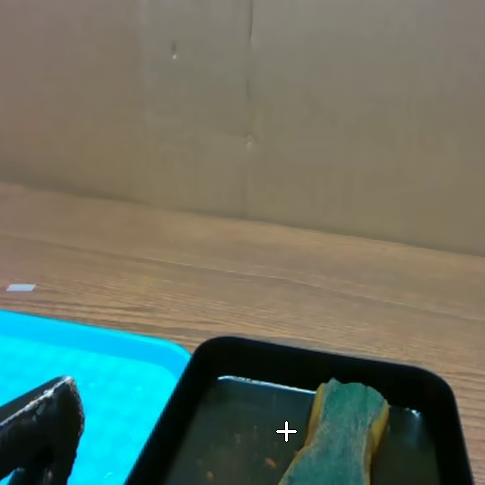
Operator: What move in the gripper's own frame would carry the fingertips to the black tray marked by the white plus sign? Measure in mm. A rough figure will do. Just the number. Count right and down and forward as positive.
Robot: [-3, 178, 151]
